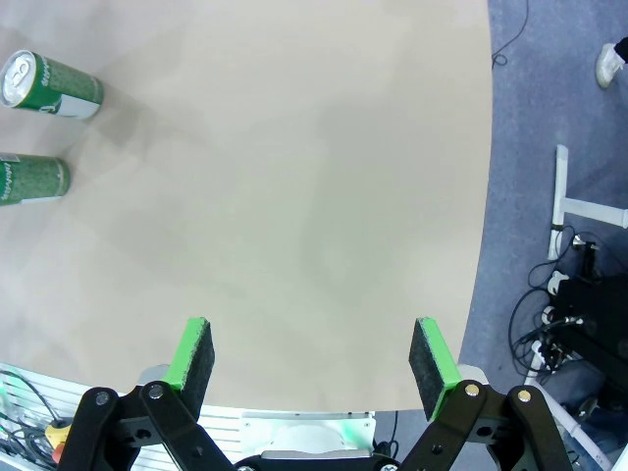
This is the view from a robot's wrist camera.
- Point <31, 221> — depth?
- 35.8 cm
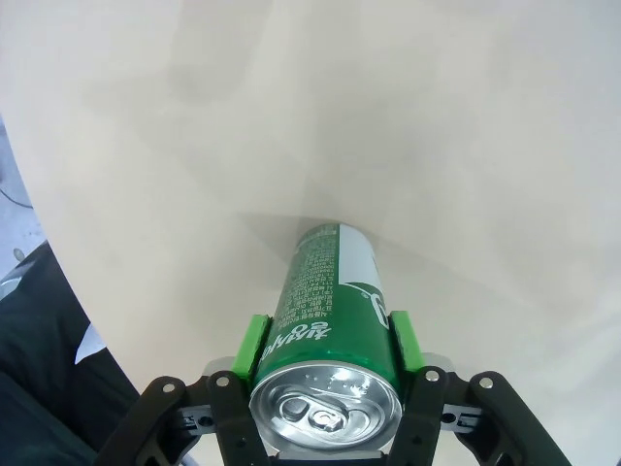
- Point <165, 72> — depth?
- 18.5 cm
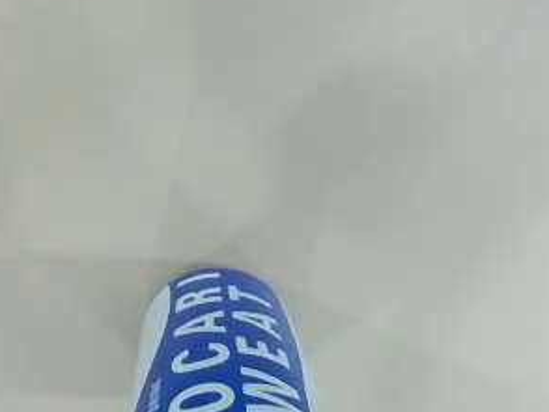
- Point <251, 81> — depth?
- 21.2 cm
